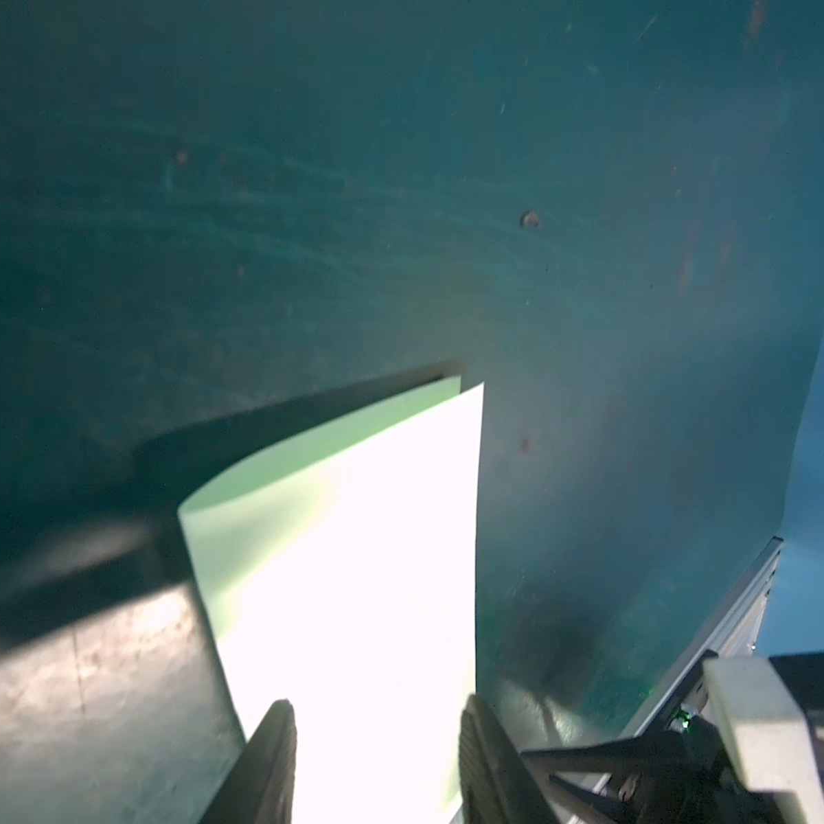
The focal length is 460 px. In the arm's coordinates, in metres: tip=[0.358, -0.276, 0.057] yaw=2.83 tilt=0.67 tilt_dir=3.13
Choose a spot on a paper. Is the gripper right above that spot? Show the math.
Paper: pixel (353, 570)
Where the gripper would land: (272, 591)
Offset right in the image ~ 0.027 m
Offset up in the image ~ -0.004 m
Image right, in the arm's axes = (cos(yaw), sin(yaw)) = (cos(2.83), sin(2.83)) = (-0.952, 0.307)
Image up, in the arm's axes = (-sin(yaw), cos(yaw)) = (-0.307, -0.952)
Move = offset right * image right + offset up * image up = 0.027 * (-0.952, 0.307) + (-0.004) * (-0.307, -0.952) = (-0.024, 0.012) m
Goal = tip + move = (0.358, -0.276) + (-0.024, 0.012) = (0.334, -0.264) m
Distance to move = sqrt((-0.024)**2 + 0.012**2) = 0.027 m
Lined up (within 0.02 m)? 0.027 >= 0.02, so no
